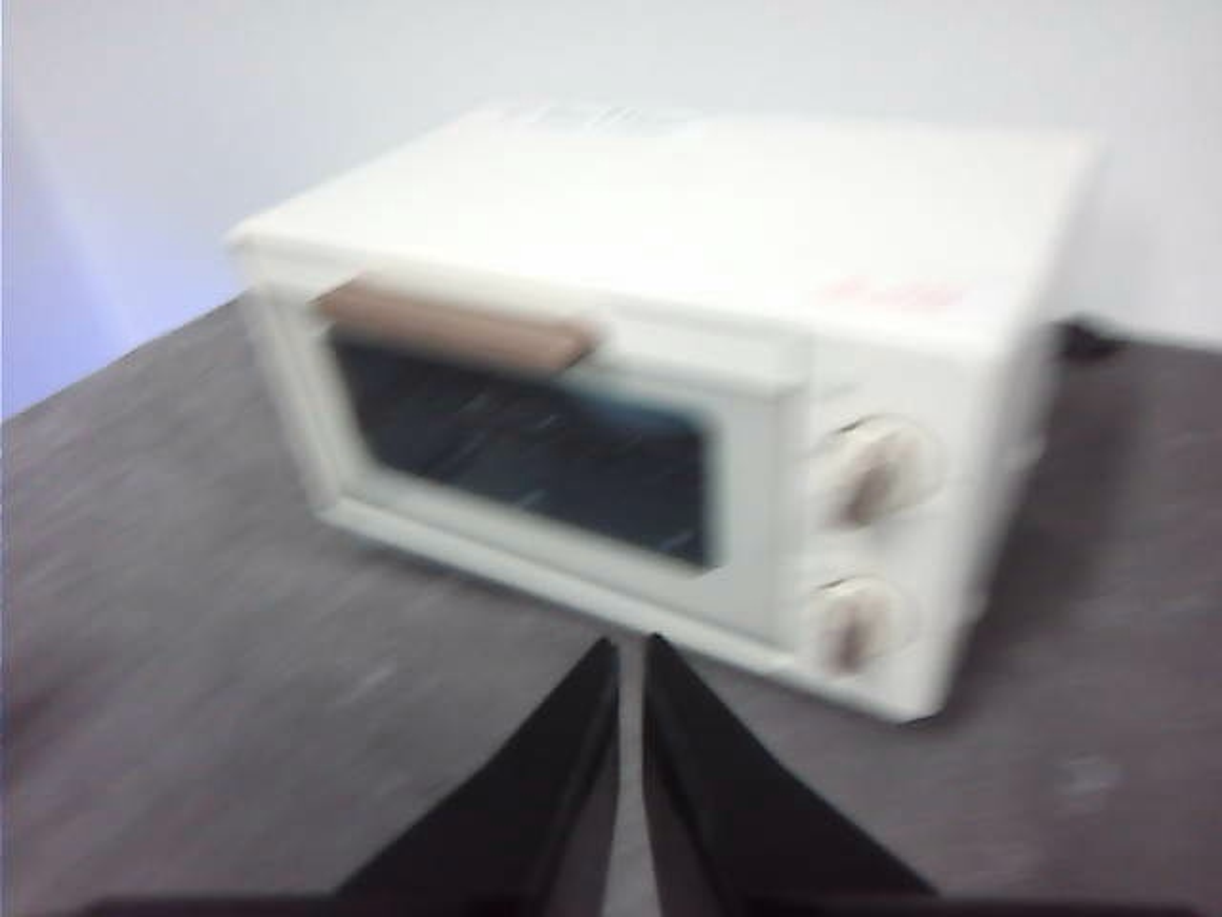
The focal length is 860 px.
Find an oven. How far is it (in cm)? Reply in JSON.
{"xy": [766, 211], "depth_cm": 36.6}
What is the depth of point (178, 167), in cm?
100.3
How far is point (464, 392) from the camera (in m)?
0.407
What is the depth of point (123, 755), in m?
0.426
